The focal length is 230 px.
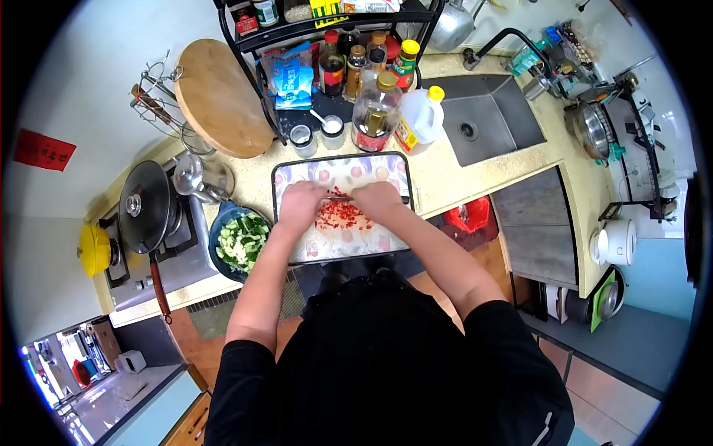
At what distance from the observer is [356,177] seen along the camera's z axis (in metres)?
0.63

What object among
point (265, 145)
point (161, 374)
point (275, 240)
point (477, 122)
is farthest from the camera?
point (161, 374)

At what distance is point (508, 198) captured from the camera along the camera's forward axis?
1.36 m

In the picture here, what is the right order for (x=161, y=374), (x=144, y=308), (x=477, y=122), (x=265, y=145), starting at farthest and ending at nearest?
(x=161, y=374) > (x=477, y=122) > (x=144, y=308) > (x=265, y=145)

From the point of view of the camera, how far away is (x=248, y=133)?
42.8 centimetres

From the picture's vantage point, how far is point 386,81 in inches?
13.72

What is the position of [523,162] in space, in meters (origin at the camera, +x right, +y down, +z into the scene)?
(0.656, -0.265, 0.683)

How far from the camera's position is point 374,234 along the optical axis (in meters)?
0.63

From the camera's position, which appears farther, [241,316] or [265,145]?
[265,145]

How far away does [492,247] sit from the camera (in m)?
1.56

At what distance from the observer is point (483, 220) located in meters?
1.28

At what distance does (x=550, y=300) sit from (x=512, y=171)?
1171mm

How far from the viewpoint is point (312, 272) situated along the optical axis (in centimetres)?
146.2

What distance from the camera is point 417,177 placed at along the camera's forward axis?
651 millimetres

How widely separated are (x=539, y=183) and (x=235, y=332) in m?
1.53

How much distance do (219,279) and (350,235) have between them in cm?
44.7

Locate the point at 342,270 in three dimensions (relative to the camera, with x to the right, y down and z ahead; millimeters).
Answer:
(-77, 253, 1442)

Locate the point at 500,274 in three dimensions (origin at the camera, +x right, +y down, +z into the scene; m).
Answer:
(1.234, 0.374, 1.616)

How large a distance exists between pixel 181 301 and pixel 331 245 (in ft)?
1.94

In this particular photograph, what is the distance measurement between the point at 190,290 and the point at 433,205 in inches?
33.34

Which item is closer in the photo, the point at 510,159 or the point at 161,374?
the point at 510,159

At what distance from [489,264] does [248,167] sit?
180.7 cm
